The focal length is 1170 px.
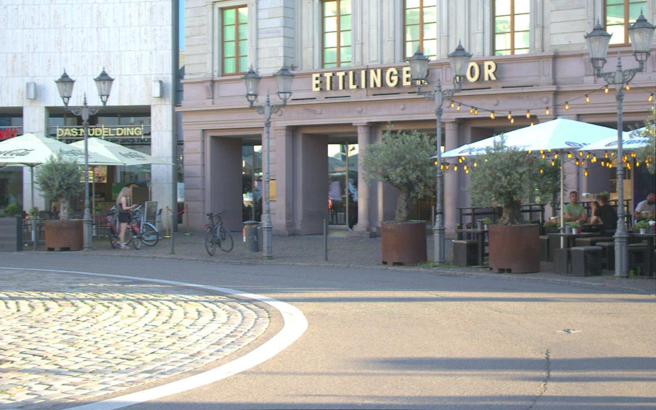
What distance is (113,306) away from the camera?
1432 centimetres

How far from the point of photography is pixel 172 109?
127 ft

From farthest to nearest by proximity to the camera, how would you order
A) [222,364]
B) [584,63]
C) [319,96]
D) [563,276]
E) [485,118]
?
[319,96] → [485,118] → [584,63] → [563,276] → [222,364]

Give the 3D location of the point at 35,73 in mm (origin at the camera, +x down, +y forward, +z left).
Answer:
(-4232, 39317, 9738)

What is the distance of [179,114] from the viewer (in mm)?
38569

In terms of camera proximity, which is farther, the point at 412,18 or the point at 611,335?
the point at 412,18

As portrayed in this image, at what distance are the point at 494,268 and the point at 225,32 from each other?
16.8m

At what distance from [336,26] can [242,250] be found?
31.9 ft

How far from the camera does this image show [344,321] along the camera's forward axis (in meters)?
13.0

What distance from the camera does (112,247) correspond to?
3023 cm

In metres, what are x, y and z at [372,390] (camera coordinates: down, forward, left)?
(1.40, 8.67, -0.34)

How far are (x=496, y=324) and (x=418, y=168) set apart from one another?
11.4m

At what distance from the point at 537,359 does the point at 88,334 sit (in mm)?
4257

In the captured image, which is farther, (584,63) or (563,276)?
(584,63)

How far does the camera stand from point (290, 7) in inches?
1407

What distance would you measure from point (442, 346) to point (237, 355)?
1983mm

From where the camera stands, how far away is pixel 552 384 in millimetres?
9055

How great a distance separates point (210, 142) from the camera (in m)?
37.6

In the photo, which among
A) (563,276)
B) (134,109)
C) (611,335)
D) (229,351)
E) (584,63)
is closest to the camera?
(229,351)

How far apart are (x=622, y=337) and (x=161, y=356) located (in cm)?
466

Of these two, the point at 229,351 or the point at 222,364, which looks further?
the point at 229,351

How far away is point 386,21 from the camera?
112 ft

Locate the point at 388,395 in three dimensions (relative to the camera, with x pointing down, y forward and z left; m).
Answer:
(1.40, 8.47, -0.46)
